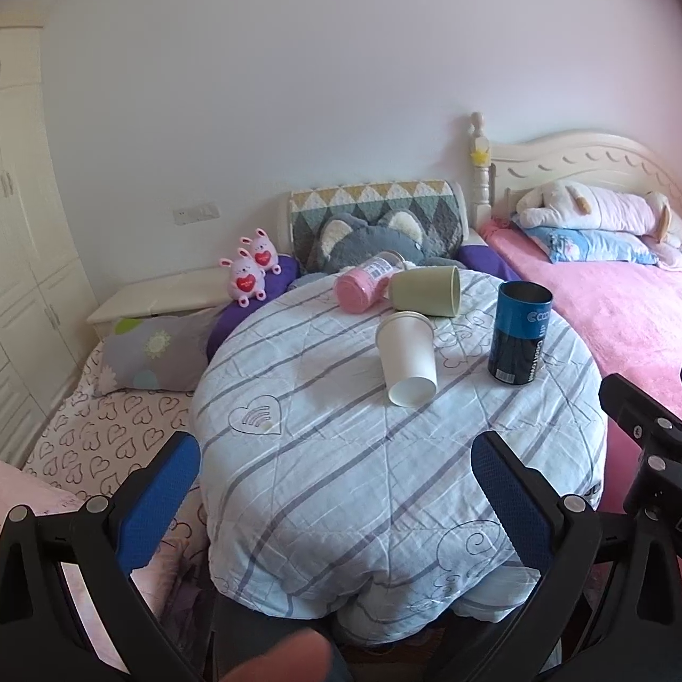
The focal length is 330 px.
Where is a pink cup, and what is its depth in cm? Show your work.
Position in the image: (362, 288)
Edges: (359, 265), (383, 296)
Apparent span = √((383 − 359)² + (296 − 265)²) = 39 px
Physical span ≈ 6.4 cm
Depth = focal length × physical span ÷ apparent span = 330 × 6.4 ÷ 39 = 54.2 cm
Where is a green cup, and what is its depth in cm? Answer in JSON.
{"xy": [427, 298], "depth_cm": 47.3}
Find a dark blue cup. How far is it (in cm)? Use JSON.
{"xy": [520, 334], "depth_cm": 31.3}
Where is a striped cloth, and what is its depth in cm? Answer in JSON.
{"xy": [341, 458], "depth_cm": 30.8}
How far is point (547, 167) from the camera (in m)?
1.097
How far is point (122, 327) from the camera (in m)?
1.244
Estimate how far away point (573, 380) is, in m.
0.330
